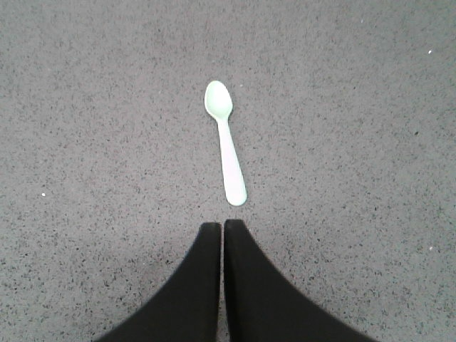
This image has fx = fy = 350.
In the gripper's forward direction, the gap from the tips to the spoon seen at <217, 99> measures 31.1 cm.
